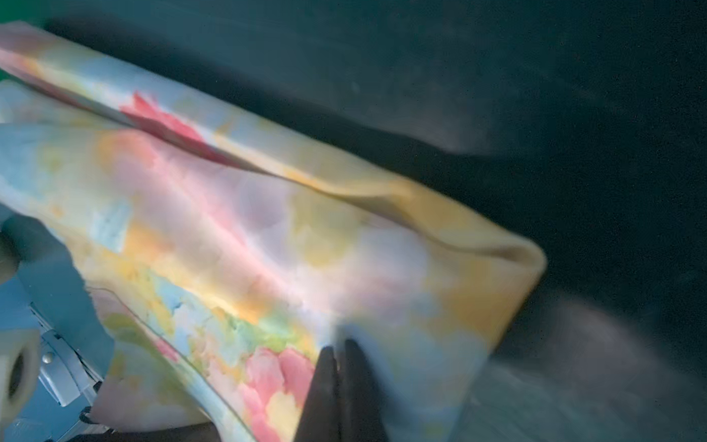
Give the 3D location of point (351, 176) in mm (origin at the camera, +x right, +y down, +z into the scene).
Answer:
(-1, -10, 78)

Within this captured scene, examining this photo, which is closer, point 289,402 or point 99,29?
point 99,29

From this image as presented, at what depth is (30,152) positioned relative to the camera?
10.3 cm

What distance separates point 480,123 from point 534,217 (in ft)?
0.064

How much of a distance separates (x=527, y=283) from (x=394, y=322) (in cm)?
3.0

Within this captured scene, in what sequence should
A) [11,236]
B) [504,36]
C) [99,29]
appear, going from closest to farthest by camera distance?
[504,36], [99,29], [11,236]

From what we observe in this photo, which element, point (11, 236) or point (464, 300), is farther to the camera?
point (11, 236)

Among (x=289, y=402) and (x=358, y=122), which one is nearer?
(x=358, y=122)

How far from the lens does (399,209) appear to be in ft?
0.251

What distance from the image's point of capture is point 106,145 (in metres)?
0.100

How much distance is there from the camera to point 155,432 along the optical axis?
19.2 centimetres

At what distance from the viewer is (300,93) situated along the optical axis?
7.5cm

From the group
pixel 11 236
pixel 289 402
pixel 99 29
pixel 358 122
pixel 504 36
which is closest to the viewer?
pixel 504 36

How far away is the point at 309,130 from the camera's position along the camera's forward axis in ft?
0.261

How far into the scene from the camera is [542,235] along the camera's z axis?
6.7cm

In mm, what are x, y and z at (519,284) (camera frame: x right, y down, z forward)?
(32, 11, 72)

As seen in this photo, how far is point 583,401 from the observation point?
82 millimetres

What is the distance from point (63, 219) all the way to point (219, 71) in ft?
0.246

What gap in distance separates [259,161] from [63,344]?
2.007ft

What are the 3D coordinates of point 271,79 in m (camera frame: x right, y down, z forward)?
(-0.019, -0.032, 0.076)

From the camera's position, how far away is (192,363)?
180 mm

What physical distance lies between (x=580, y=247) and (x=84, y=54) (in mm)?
139
